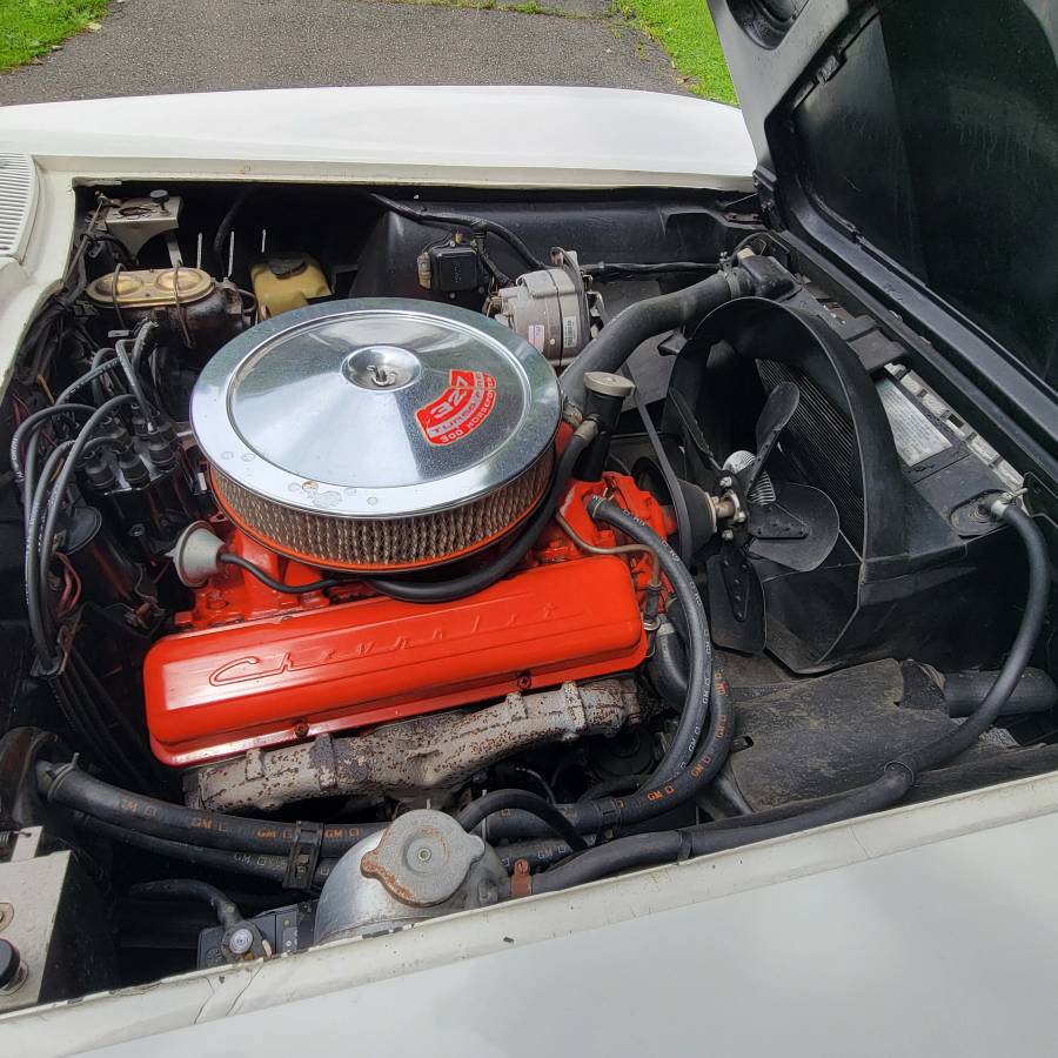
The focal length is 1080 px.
Looking at this photo, would you say the rusty exhaust manifold is nearer to the camera than the point at 120,218? Reply YES or NO. YES
Looking at this photo, would you say the point at 317,341 is nearer to the camera than the point at 1037,45? Reply YES or NO. NO
Looking at this photo, would you say the point at 126,185 is nearer to the camera than the hose clamp at 303,856? Reply YES or NO. NO
Tell me the distance from the camera to the chrome air cleaner. 39.5 in
